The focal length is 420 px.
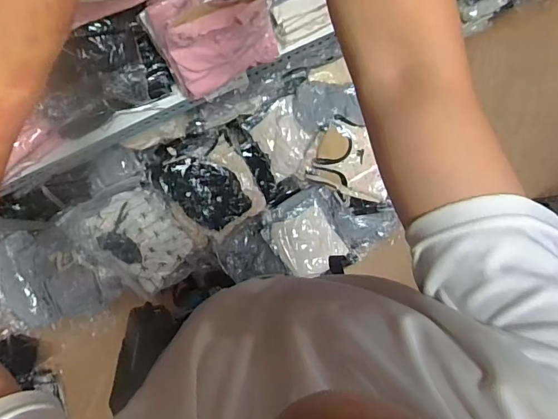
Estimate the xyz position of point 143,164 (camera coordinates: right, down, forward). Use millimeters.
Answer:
(-390, -131, 1227)

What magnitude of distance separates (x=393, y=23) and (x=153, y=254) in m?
1.063

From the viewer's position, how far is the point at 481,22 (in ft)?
4.812

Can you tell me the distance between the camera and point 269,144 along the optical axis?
136.8cm

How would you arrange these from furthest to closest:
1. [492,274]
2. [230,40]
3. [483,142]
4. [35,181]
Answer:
[35,181], [230,40], [483,142], [492,274]

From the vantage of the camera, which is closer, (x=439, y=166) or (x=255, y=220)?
(x=439, y=166)

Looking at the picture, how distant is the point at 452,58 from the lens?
0.992 feet

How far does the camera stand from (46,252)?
115.8 cm

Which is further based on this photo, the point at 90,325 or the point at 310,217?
the point at 310,217

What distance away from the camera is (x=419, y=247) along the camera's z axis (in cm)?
30.1

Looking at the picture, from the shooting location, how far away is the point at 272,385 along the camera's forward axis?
28.4 centimetres

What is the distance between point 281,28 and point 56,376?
1268 mm

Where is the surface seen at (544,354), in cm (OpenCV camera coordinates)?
(14.8, 8.1, 23.7)

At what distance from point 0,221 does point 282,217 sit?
784 mm

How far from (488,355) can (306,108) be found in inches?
44.19

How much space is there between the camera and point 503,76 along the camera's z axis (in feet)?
5.777

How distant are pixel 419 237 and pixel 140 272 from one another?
3.433 ft

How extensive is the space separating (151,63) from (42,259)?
0.693 metres

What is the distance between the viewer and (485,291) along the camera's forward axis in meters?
0.266

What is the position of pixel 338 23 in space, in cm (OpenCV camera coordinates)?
(4.6, -14.3, 32.6)

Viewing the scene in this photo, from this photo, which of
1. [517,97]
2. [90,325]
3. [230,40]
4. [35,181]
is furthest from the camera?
[517,97]

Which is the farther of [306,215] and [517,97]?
[517,97]

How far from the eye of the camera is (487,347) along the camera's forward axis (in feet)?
0.805
